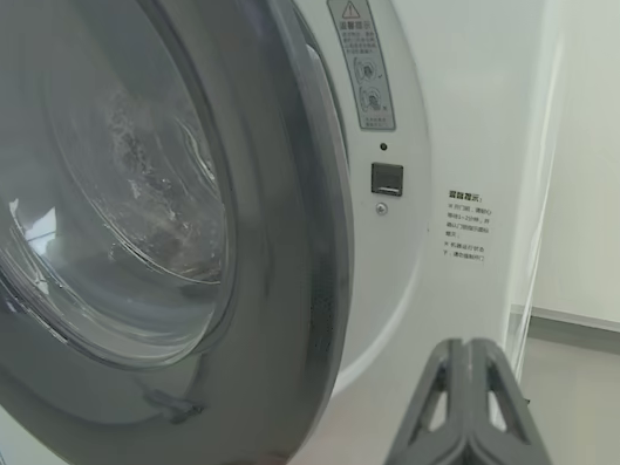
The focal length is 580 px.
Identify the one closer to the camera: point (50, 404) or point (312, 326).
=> Point (312, 326)
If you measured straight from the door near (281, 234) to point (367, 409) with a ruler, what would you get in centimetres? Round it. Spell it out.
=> Twenty-one centimetres
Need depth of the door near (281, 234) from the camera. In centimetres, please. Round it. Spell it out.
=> Thirty centimetres
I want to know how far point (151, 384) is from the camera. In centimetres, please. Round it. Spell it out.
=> Forty-four centimetres
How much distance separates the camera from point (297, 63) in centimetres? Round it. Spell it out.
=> Twenty-six centimetres
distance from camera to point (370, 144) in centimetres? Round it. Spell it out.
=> Forty centimetres
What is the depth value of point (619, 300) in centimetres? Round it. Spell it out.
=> Ninety-two centimetres
